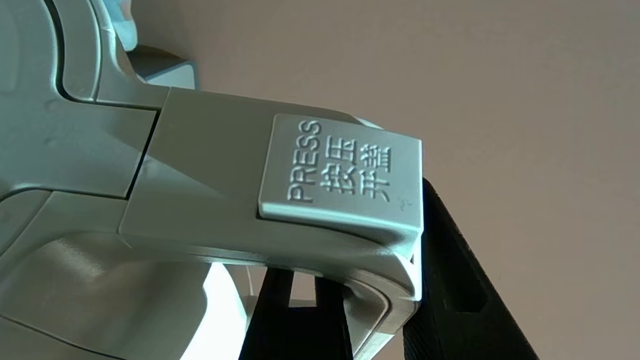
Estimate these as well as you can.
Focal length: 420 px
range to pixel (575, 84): 33.4 cm
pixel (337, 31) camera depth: 36.6 cm
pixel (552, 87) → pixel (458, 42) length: 8.5 cm
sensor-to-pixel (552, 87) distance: 34.0 cm
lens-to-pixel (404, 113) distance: 38.3 cm
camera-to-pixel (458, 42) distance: 34.4 cm
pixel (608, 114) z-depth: 33.8 cm
